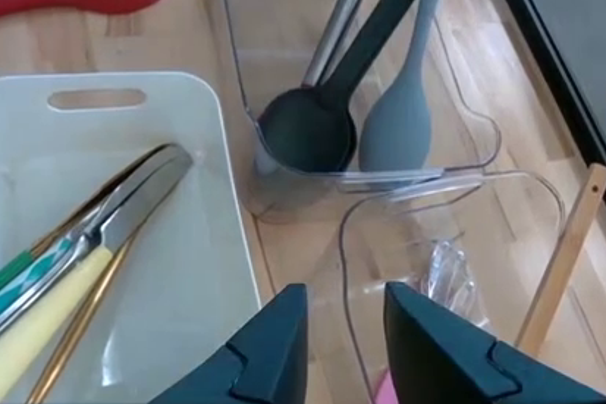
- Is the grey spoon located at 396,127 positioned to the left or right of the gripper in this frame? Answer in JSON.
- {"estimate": "right"}
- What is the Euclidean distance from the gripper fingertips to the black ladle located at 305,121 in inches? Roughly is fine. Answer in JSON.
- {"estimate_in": 11}
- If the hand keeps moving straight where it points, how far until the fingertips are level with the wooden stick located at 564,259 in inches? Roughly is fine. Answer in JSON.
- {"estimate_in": 8}
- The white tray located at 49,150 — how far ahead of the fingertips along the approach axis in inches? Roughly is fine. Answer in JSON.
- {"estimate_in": 8}
